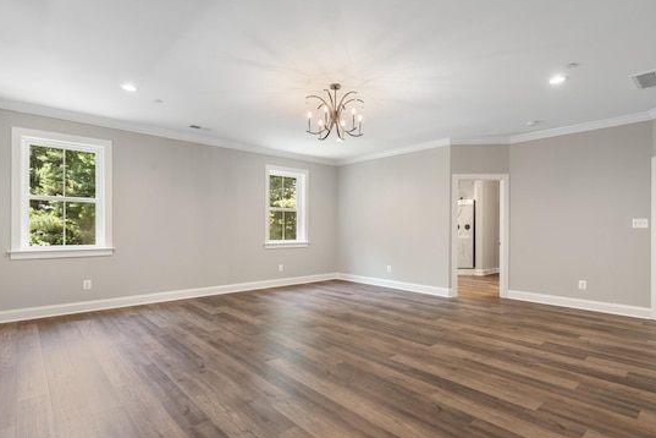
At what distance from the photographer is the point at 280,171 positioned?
23.4 feet

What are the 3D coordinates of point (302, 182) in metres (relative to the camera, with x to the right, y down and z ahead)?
(-0.54, -0.76, 7.50)

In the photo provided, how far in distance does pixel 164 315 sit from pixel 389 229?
13.7 ft

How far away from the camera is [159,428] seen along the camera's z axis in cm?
199

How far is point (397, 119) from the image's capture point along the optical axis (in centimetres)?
490

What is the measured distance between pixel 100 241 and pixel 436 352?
188 inches

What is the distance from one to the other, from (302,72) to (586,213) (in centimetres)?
454

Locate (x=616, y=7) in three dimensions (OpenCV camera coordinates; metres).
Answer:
(1.98, -1.44, 2.40)

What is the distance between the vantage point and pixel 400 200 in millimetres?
6657

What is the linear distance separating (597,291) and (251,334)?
15.9 feet

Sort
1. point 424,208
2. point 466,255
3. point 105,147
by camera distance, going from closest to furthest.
point 105,147 → point 424,208 → point 466,255

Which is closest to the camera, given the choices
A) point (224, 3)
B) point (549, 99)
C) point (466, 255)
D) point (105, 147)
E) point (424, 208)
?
point (224, 3)

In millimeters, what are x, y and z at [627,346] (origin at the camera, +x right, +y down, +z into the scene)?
(3001, 1282, 3358)

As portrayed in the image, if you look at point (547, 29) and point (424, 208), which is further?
point (424, 208)

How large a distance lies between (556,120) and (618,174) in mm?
1126

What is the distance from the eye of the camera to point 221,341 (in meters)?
3.55

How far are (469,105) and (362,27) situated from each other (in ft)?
7.37

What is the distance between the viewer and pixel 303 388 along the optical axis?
250 cm

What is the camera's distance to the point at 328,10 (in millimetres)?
2502

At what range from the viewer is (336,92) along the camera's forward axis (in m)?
3.95

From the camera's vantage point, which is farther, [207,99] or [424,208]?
[424,208]

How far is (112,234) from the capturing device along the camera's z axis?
508 cm

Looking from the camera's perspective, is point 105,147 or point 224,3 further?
point 105,147
